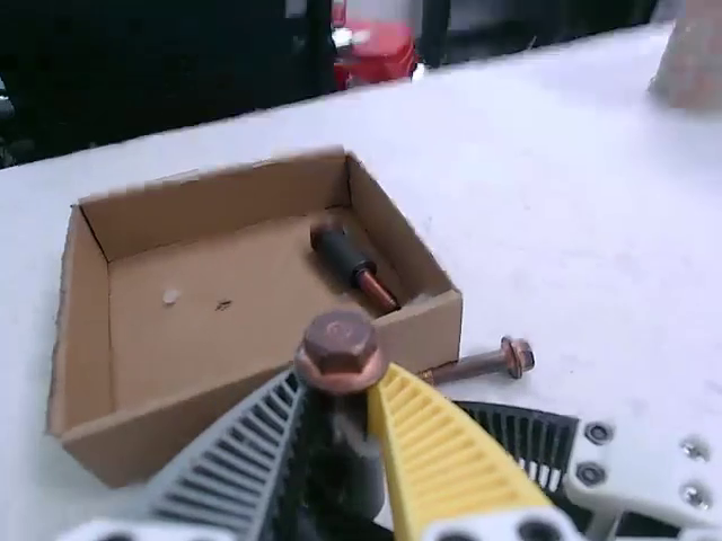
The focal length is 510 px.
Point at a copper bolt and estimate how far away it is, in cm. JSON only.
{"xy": [340, 360], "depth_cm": 11.0}
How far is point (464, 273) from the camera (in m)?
0.262
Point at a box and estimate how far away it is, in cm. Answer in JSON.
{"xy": [149, 366], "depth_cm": 24.4}
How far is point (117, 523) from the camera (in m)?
0.075
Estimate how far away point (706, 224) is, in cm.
28.1
